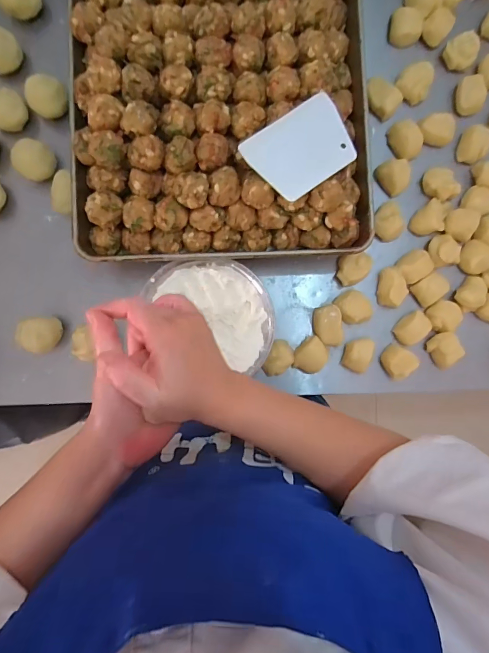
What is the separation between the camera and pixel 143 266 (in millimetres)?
574

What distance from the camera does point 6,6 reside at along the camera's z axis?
1.728ft

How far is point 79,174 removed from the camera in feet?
1.644

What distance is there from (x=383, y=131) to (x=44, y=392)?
71.3 centimetres

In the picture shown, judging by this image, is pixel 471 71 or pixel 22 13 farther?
pixel 471 71

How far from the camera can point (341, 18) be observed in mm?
533

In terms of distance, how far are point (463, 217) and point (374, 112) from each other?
206 millimetres

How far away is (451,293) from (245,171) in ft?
1.201

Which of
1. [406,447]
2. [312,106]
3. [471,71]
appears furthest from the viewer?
[471,71]

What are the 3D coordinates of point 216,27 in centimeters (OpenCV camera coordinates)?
(-3.5, -38.0, 48.0)

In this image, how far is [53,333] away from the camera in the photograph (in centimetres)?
53.8

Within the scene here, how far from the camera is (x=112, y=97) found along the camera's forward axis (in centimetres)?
45.5

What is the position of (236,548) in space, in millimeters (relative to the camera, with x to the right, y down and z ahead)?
(-4, 116, 197)

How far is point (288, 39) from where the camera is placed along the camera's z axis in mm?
477

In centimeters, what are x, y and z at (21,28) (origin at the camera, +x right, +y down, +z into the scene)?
(-33.8, -45.0, 57.1)

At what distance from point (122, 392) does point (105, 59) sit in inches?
16.61

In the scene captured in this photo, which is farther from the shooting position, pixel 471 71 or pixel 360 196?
pixel 471 71

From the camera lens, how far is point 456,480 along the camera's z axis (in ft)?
0.858

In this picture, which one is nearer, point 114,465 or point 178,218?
point 114,465

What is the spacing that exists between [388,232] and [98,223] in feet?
1.352

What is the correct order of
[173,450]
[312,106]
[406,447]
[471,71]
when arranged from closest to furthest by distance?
1. [406,447]
2. [173,450]
3. [312,106]
4. [471,71]

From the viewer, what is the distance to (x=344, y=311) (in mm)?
560

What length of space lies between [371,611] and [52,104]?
0.665 meters
